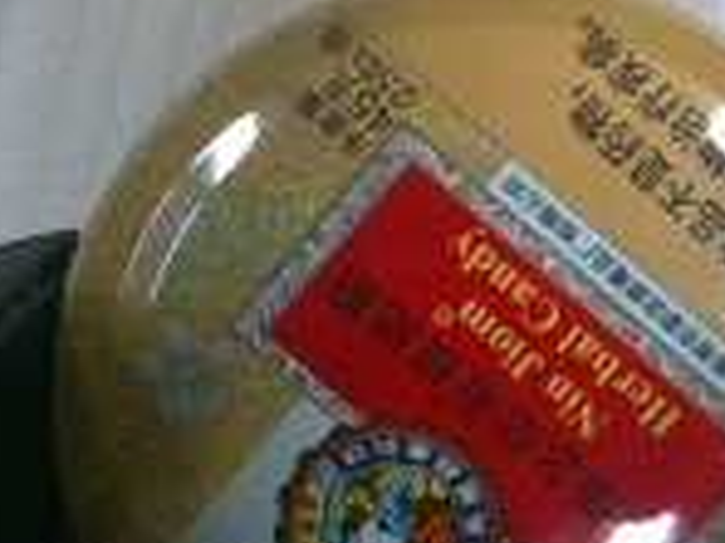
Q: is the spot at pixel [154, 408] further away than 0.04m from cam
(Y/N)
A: Y
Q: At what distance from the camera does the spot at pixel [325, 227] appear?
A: 0.080m
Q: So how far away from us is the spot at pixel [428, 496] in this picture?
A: 0.082m
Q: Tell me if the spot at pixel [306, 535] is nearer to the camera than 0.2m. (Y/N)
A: Y
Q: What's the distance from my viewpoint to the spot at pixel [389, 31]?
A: 0.079m
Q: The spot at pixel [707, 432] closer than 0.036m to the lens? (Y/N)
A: N
